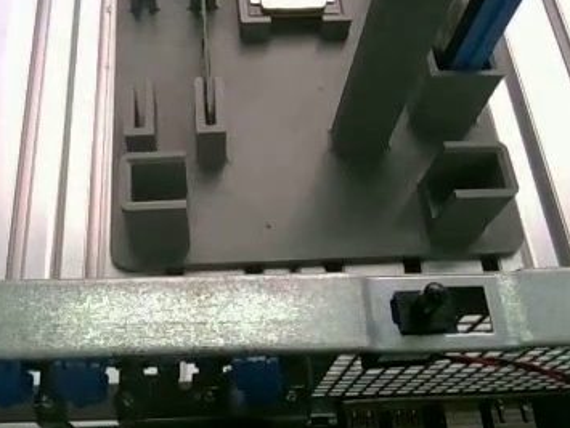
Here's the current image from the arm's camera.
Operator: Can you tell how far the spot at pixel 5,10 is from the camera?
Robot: I'd estimate 386 millimetres.
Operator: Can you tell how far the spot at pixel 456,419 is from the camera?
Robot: I'd estimate 242 millimetres.
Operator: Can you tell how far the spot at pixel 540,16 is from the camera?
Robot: I'd estimate 424 millimetres.
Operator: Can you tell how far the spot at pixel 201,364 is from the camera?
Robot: I'd estimate 157 millimetres.
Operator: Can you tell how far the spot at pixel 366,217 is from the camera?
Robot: I'd estimate 334 millimetres.
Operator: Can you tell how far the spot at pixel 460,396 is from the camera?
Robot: I'd estimate 240 millimetres.
